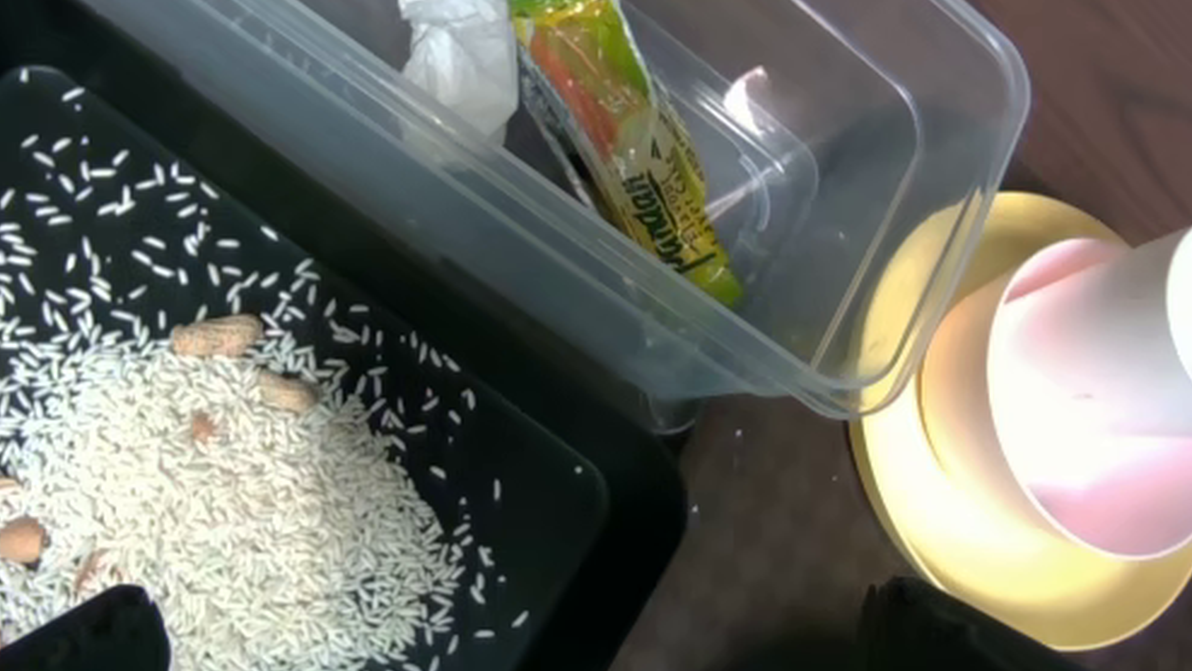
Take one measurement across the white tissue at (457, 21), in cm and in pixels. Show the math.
Real size: about 3.2 cm
Endpoints: (414, 30), (507, 12)
Apparent size = sqrt((507 - 414)^2 + (30 - 12)^2) = 95 px
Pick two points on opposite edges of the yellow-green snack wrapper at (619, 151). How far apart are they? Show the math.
Real size: about 4.5 cm
Endpoints: (571, 175), (682, 121)
Apparent size = sqrt((682 - 571)^2 + (175 - 121)^2) = 123 px
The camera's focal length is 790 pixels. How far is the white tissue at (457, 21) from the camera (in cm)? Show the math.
Depth = focal length * real size / apparent size = 790 * 3.2 / 95 = 26.6 cm
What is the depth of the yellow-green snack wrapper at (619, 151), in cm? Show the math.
Depth = focal length * real size / apparent size = 790 * 4.5 / 123 = 28.9 cm
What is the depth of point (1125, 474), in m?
0.31
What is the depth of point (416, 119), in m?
0.18
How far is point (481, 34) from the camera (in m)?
0.25
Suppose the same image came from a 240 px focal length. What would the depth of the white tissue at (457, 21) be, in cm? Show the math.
Depth = focal length * real size / apparent size = 240 * 3.2 / 95 = 8.1 cm
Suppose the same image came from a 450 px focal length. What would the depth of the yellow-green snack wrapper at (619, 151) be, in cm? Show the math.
Depth = focal length * real size / apparent size = 450 * 4.5 / 123 = 16.5 cm
